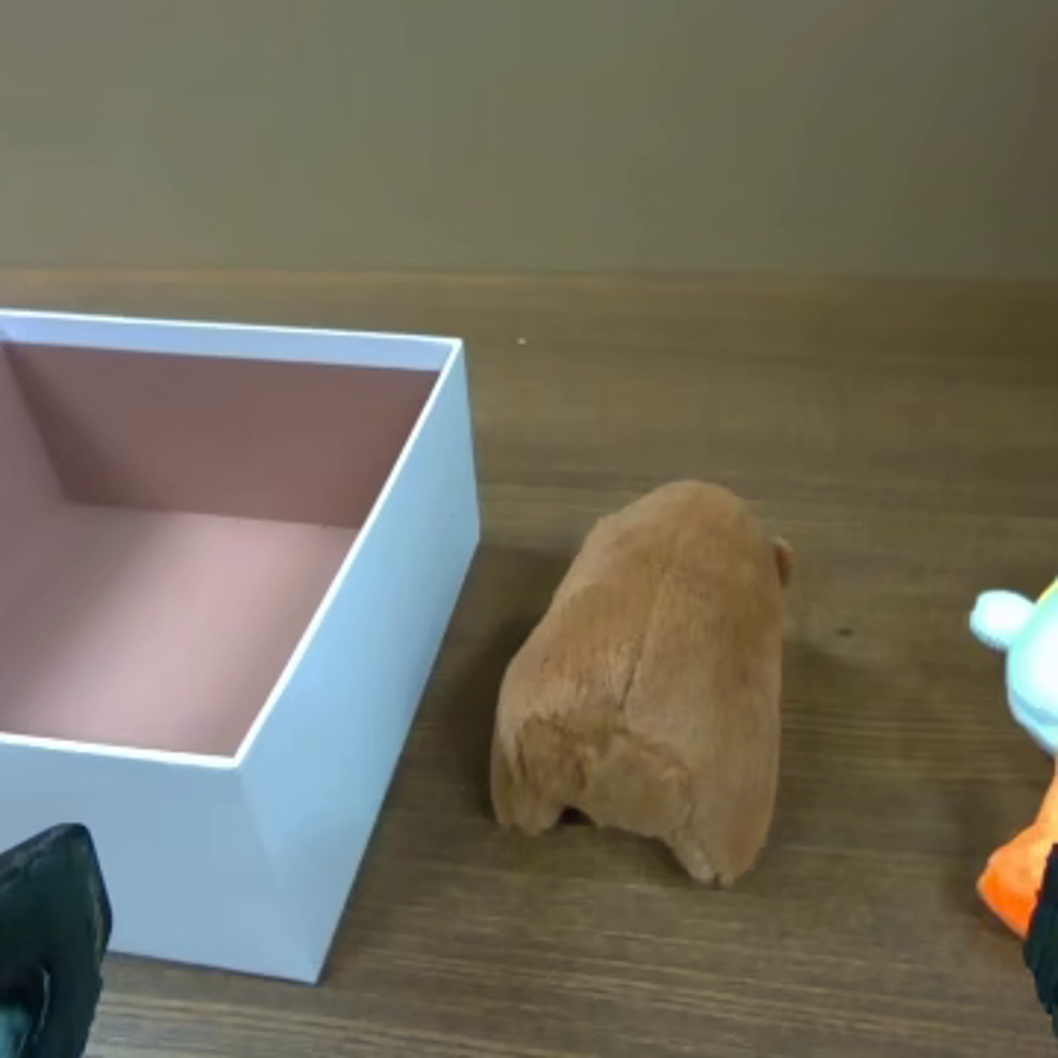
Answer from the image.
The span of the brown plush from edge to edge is 7.6 cm.
